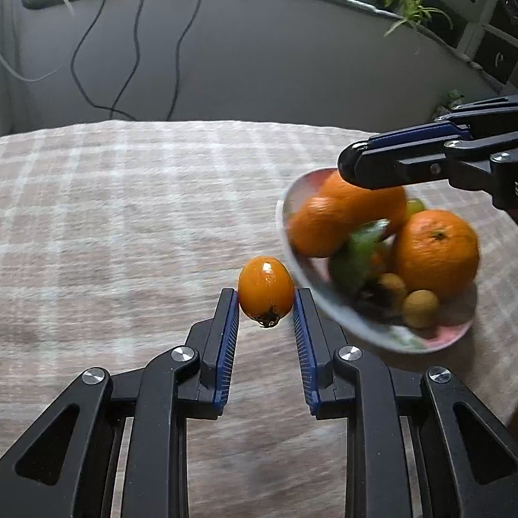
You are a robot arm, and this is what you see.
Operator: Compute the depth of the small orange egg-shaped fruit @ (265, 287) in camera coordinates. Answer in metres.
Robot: 0.114 metres
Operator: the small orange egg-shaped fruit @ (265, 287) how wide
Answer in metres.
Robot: 0.026 metres
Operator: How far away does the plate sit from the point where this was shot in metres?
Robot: 0.178 metres
